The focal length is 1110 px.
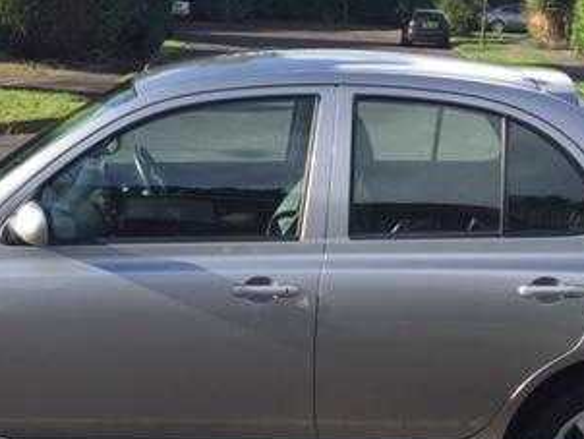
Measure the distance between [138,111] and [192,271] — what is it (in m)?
0.59

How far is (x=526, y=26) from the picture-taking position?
47421mm

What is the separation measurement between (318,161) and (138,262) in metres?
0.69

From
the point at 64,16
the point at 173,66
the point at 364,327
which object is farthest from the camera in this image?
the point at 64,16

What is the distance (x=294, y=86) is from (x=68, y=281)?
101 cm

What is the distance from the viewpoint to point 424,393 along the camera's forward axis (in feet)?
12.3

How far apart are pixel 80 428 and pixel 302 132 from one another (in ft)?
4.15

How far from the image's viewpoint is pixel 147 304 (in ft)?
11.9

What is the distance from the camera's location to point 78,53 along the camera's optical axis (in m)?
24.4

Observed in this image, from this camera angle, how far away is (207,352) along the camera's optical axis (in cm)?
366

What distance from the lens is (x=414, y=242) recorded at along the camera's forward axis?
3.72 meters

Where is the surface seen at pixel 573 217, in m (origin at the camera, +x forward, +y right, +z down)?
(3.79, 0.95, -0.01)

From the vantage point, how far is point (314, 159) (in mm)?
3741

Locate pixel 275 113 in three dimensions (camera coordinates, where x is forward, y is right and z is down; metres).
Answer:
(3.85, -0.06, -0.36)

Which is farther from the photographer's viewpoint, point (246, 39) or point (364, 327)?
point (246, 39)

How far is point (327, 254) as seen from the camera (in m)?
3.67

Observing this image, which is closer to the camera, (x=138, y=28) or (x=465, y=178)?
(x=465, y=178)

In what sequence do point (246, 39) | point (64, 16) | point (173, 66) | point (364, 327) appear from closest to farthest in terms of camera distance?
point (364, 327), point (173, 66), point (64, 16), point (246, 39)

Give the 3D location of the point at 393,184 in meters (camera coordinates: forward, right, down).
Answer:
(3.79, 0.34, -0.12)

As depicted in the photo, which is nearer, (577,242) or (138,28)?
(577,242)

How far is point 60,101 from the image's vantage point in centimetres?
1668

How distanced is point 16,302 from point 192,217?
2.13 ft

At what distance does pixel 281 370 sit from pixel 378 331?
0.35 meters
